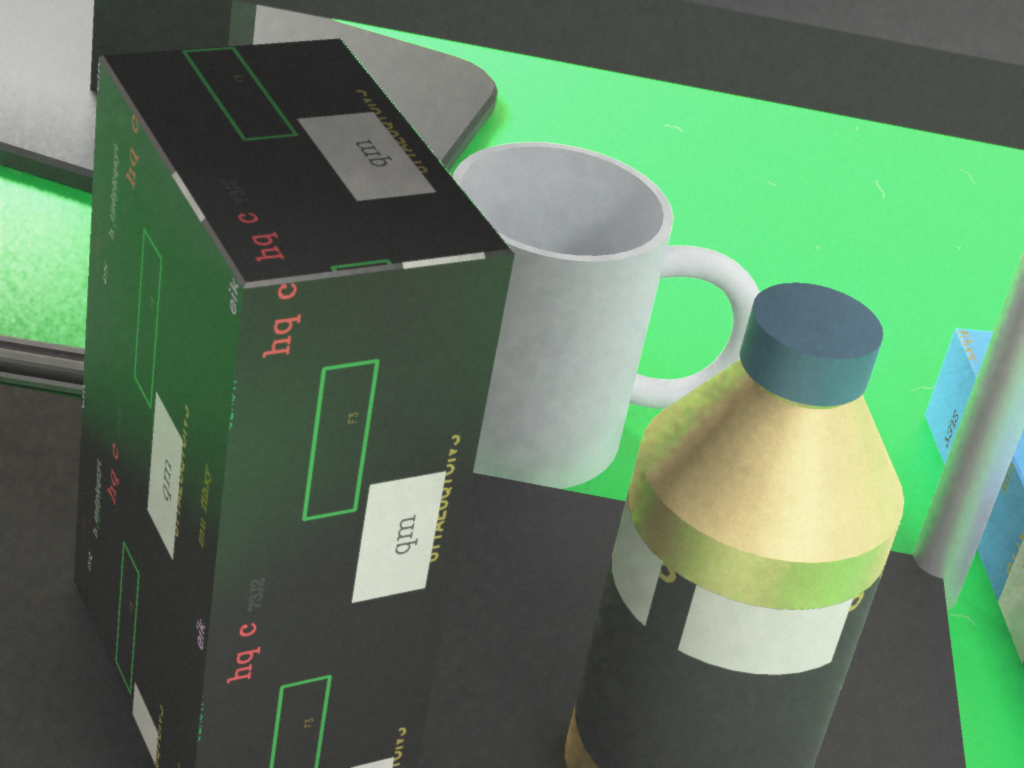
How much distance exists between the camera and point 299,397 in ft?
1.387

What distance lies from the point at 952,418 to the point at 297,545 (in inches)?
12.21

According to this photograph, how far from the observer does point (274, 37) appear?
845 millimetres

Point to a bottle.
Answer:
(745, 552)

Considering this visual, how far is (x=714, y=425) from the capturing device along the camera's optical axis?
1.516ft

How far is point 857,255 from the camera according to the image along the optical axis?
2.616 feet

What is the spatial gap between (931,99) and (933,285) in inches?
19.73

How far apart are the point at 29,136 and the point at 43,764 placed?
0.314 m

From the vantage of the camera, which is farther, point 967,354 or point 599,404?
point 967,354

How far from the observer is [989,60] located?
0.293 m

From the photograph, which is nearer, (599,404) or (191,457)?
(191,457)

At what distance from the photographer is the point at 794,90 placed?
0.299m

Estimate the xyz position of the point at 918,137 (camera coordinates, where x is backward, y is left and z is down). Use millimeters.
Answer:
(-888, -177, -108)

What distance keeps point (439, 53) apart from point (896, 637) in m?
0.367

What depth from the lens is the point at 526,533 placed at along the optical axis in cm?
60.7

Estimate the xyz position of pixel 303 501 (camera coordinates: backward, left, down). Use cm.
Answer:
(-44.1, 4.5, 2.5)

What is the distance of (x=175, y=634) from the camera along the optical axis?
18.76 inches

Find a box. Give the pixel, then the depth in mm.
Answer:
(276,404), 421 mm

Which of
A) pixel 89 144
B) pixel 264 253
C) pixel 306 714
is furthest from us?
pixel 89 144
